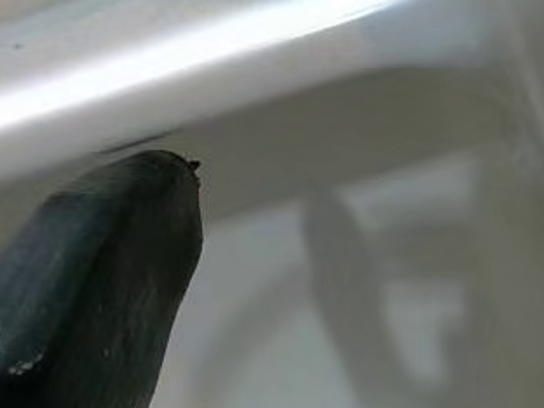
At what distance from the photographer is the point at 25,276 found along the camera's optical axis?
0.224 feet

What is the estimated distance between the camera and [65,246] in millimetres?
72

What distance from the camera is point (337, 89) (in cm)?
8.0

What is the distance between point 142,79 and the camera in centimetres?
8.2

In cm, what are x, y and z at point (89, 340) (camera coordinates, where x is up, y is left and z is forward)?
(-1.4, 1.8, 7.6)

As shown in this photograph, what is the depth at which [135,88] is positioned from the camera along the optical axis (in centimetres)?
8.3

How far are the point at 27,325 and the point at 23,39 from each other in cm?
4.2

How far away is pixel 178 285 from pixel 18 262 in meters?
0.031

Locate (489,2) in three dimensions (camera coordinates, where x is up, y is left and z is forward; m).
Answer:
(0.021, -0.022, 0.070)

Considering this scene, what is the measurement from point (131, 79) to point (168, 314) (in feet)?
0.105

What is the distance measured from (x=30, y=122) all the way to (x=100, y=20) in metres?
0.014

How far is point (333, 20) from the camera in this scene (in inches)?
2.95

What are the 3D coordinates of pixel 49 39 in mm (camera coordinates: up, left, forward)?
(20, 26, 89)

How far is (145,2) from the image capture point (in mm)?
86

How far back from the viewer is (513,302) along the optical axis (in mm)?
101

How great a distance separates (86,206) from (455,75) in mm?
42

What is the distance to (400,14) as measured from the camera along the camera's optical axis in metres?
0.073
